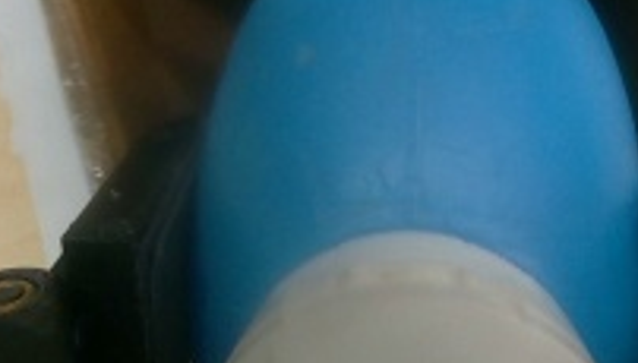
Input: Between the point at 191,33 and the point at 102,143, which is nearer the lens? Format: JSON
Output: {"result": "point at 102,143"}
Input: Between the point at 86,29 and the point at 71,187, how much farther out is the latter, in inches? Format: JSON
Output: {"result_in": 7.8}
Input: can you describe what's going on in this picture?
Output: it's a blurry close-up of a smooth blue plastic container with a whitish cap, which fills most of the view. there's a dark, blocky part on the left, probably the gripper. behind that is a brownish area and a pale strip along the left edge.
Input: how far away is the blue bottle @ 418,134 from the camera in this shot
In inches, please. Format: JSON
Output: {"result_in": 3.0}
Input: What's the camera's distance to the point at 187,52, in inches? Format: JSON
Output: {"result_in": 5.7}
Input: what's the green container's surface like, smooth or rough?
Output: it's blue, not green, and looks smooth
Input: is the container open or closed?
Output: closed, the cap is on
